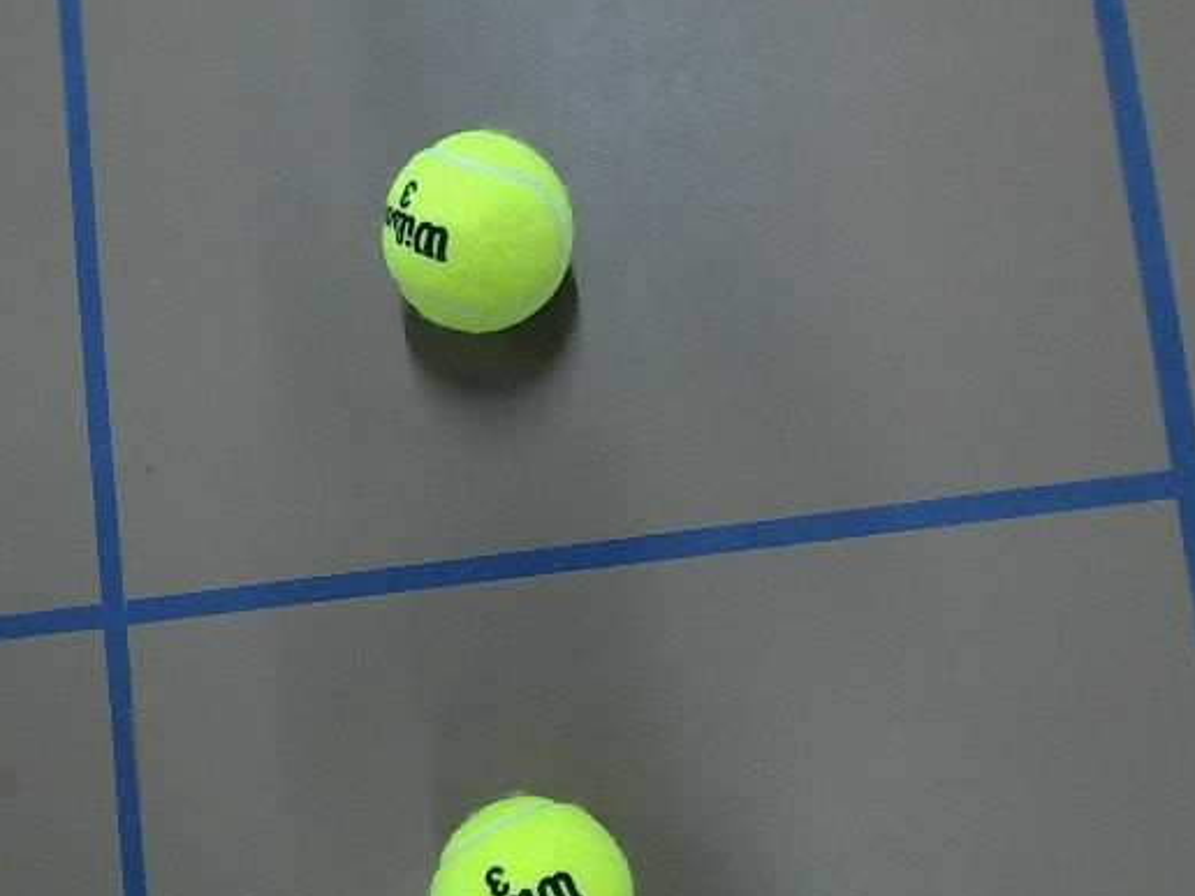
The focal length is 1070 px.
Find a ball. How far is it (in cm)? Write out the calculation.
Position in the image: (478, 218)
Edge pixels: (435, 146), (522, 320)
Apparent size = sqrt((522 - 435)^2 + (320 - 146)^2) = 195 px
Real size: about 6.5 cm
Depth = focal length * real size / apparent size = 1070 * 6.5 / 195 = 35.7 cm
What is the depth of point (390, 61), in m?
0.430
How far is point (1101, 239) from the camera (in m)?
0.381
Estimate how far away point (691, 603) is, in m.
0.398
